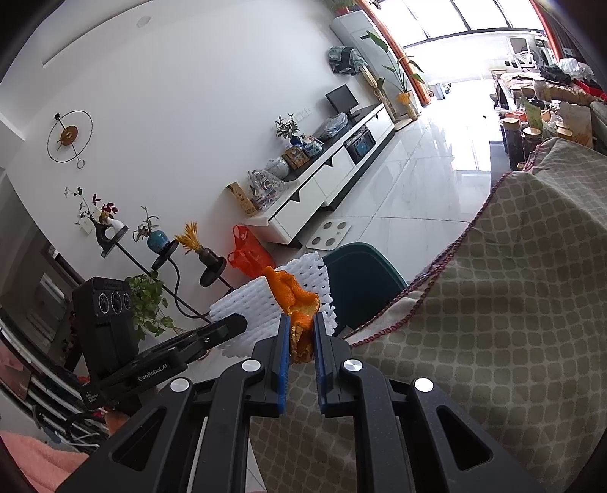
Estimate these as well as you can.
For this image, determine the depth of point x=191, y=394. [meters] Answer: 0.069 m
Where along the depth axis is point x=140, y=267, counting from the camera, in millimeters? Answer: 1183 mm
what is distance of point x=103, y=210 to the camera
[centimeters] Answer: 95.7 cm
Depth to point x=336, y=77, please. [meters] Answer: 2.056 m
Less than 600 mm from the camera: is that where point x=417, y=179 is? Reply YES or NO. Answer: NO
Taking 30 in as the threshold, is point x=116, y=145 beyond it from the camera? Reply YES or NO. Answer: YES
